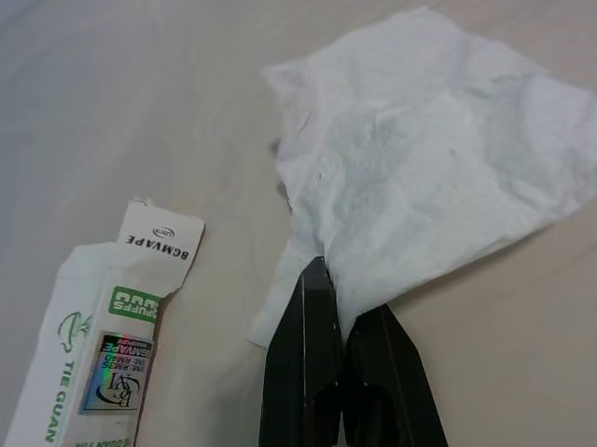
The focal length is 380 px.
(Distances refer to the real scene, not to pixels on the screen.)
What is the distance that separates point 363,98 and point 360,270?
75 mm

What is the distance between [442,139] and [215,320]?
0.319 feet

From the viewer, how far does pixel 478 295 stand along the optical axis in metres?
0.098

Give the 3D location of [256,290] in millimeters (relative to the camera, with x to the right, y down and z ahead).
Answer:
(-15, 25, 133)

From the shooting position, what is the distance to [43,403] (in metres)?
0.120

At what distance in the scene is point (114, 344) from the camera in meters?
0.126

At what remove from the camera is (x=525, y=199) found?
0.093 m

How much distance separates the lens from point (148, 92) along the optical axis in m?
0.242

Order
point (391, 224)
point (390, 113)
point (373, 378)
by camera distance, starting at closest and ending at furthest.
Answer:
point (373, 378)
point (391, 224)
point (390, 113)

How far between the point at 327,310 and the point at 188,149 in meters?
0.143

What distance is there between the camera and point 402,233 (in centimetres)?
9.0

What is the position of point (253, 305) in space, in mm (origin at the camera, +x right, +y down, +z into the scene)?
(-16, 30, 131)

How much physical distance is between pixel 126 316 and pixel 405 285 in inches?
3.83

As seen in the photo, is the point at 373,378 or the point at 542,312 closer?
the point at 373,378

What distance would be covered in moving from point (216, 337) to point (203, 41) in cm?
19.3

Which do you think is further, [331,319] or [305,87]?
[305,87]

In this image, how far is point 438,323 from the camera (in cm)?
9.8

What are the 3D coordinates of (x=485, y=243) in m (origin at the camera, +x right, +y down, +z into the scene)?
(0.045, 0.006, 0.091)

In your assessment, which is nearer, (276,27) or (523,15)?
(523,15)

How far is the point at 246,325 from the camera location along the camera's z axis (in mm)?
129

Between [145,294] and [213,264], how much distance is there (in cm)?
2.7

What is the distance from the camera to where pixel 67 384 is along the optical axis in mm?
121

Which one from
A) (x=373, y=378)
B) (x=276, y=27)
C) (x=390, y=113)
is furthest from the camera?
(x=276, y=27)
